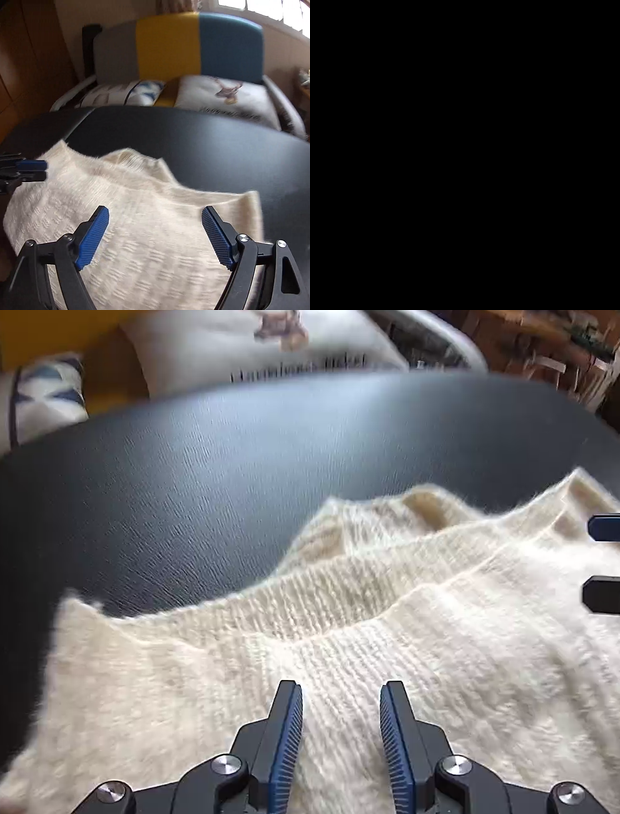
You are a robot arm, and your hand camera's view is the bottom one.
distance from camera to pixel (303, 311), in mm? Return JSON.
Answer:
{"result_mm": 632}
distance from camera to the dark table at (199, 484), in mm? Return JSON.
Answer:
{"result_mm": 248}
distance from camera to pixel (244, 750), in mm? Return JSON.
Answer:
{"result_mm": 86}
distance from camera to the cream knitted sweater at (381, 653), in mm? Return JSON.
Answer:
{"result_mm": 161}
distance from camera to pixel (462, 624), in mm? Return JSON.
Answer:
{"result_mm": 171}
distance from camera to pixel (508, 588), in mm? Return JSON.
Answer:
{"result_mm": 190}
